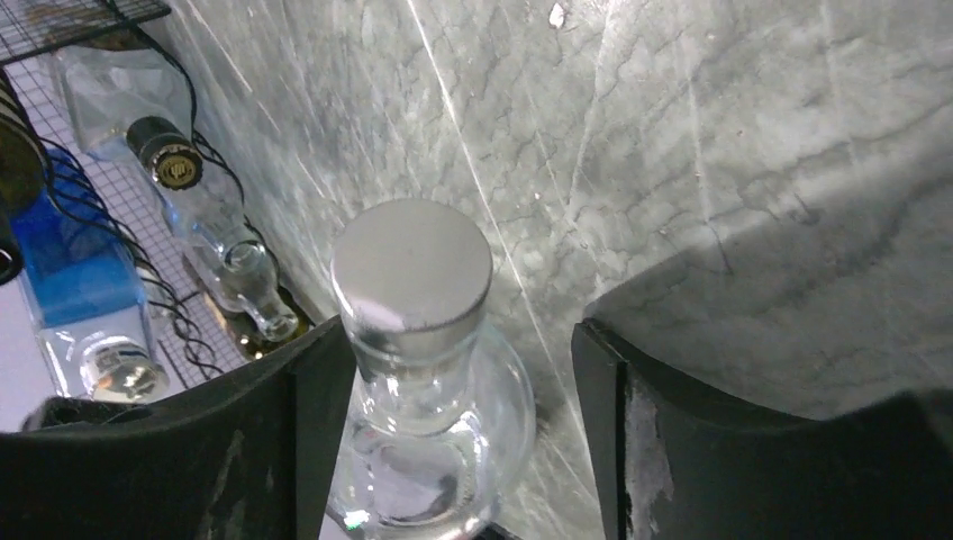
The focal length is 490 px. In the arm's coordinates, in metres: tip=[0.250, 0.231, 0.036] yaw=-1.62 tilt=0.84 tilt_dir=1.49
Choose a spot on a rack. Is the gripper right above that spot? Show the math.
Rack: pixel (44, 25)
Where the gripper would land: (466, 328)
Gap right in the image ~ -0.341 m
Gap up in the image ~ 0.002 m
Image right, in the arm's axes = (cos(yaw), sin(yaw)) = (cos(-1.62), sin(-1.62)) = (-0.049, -0.999)
Image up, in the arm's axes = (-sin(yaw), cos(yaw)) = (0.999, -0.049)
Move = gap right * image right + gap up * image up = -0.341 * (-0.049, -0.999) + 0.002 * (0.999, -0.049) = (0.019, 0.341) m
Goal = tip + move = (0.250, 0.231) + (0.019, 0.341) = (0.269, 0.572) m
Length of the move = sqrt(0.019**2 + 0.341**2) = 0.342 m
Lined up (within 0.02 m)? 0.342 >= 0.02, so no
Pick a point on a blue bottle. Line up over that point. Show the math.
Blue bottle: pixel (84, 291)
Where the gripper would land: (466, 328)
Gap right in the image ~ -0.246 m
Gap up in the image ~ -0.114 m (as if seen from straight overhead; perspective puts the point's pixel above the landing spot)
Image right, in the arm's axes = (cos(yaw), sin(yaw)) = (cos(-1.62), sin(-1.62)) = (-0.049, -0.999)
Image up, in the arm's axes = (-sin(yaw), cos(yaw)) = (0.999, -0.049)
Move = gap right * image right + gap up * image up = -0.246 * (-0.049, -0.999) + (-0.114) * (0.999, -0.049) = (-0.102, 0.251) m
Goal = tip + move = (0.250, 0.231) + (-0.102, 0.251) = (0.148, 0.482) m
Length of the move = sqrt((-0.102)**2 + 0.251**2) = 0.271 m
Already lined up (within 0.02 m)? 0.271 >= 0.02, so no
